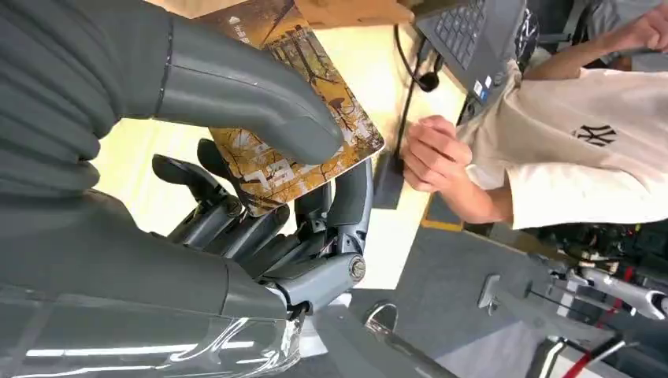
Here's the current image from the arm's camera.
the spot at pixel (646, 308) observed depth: 1.363 metres
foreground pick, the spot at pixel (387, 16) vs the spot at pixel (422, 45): the spot at pixel (387, 16)
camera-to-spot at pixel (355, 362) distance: 1.327 metres
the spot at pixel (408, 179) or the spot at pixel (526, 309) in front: the spot at pixel (408, 179)
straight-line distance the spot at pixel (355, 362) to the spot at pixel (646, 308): 1.192 metres
